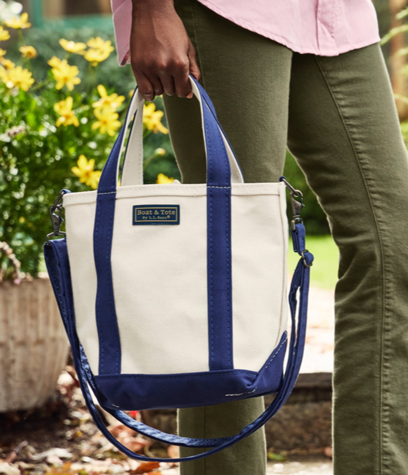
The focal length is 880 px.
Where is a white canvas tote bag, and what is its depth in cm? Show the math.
Position in the image: (181, 287)
Opposite edges: (135, 90), (200, 455)
Size in the image = √((200 − 135)² + (455 − 90)²) = 371 px
Actual size ≈ 45.0 cm
Depth = focal length × actual size / size in the image = 880 × 45.0 / 371 = 106.7 cm
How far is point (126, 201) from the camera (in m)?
1.07
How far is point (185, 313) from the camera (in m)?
1.06
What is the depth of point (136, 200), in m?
1.07
